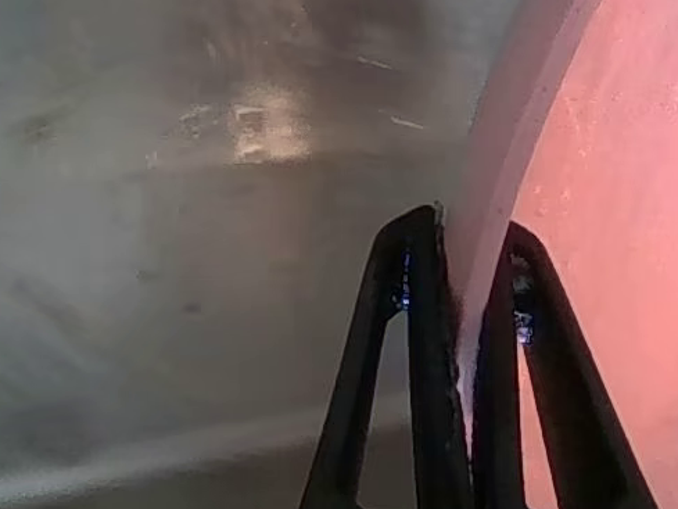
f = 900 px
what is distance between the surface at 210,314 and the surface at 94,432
around 6.4cm

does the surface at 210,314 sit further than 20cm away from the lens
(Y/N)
Y

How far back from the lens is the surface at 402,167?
around 37.7cm

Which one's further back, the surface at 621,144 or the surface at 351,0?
the surface at 351,0

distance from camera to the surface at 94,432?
around 35.3cm

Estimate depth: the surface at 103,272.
around 34.2cm

